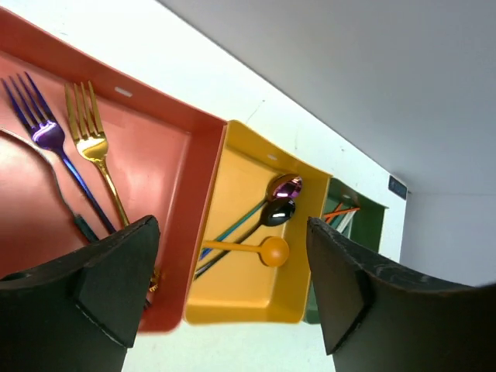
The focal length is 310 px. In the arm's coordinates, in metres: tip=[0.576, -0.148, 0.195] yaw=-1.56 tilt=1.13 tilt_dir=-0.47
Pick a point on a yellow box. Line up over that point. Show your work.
Yellow box: pixel (242, 290)
Going straight down, the gripper lands at: (103, 213)
Gap right in the picture: about 0.178 m
Gap up in the picture: about -0.103 m
Picture right, in the arm's axes = (cos(yaw), sin(yaw)) = (cos(-1.56), sin(-1.56)) = (0.011, -1.000)
Picture up, in the arm's axes = (-sin(yaw), cos(yaw)) = (1.000, 0.011)
Move = gap right * picture right + gap up * picture up = 0.178 * (0.011, -1.000) + (-0.103) * (1.000, 0.011) = (-0.101, -0.179) m
Goal = tip + move = (0.576, -0.148) + (-0.101, -0.179) = (0.475, -0.327) m
Length of the move = sqrt((-0.101)^2 + (-0.179)^2) = 0.206 m
Already lined up (within 0.02 m)? 0.206 >= 0.02, so no
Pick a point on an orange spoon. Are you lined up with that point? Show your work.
Orange spoon: pixel (273, 251)
Going straight down, the gripper lands at: (103, 213)
Gap right in the picture: about 0.218 m
Gap up in the picture: about -0.054 m
Picture right, in the arm's axes = (cos(yaw), sin(yaw)) = (cos(-1.56), sin(-1.56)) = (0.011, -1.000)
Picture up, in the arm's axes = (-sin(yaw), cos(yaw)) = (1.000, 0.011)
Move = gap right * picture right + gap up * picture up = 0.218 * (0.011, -1.000) + (-0.054) * (1.000, 0.011) = (-0.052, -0.219) m
Goal = tip + move = (0.576, -0.148) + (-0.052, -0.219) = (0.524, -0.367) m
Length of the move = sqrt((-0.052)^2 + (-0.219)^2) = 0.225 m
Lined up (within 0.02 m)? 0.225 >= 0.02, so no
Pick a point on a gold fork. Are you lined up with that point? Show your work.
Gold fork: pixel (91, 143)
Going straight down, the gripper lands at: (103, 213)
Gap right in the picture: about -0.012 m
Gap up in the picture: about 0.062 m
Picture right, in the arm's axes = (cos(yaw), sin(yaw)) = (cos(-1.56), sin(-1.56)) = (0.011, -1.000)
Picture up, in the arm's axes = (-sin(yaw), cos(yaw)) = (1.000, 0.011)
Move = gap right * picture right + gap up * picture up = -0.012 * (0.011, -1.000) + 0.062 * (1.000, 0.011) = (0.062, 0.013) m
Goal = tip + move = (0.576, -0.148) + (0.062, 0.013) = (0.638, -0.135) m
Length of the move = sqrt(0.062^2 + 0.013^2) = 0.063 m
Lined up (within 0.02 m)? 0.063 >= 0.02, so no
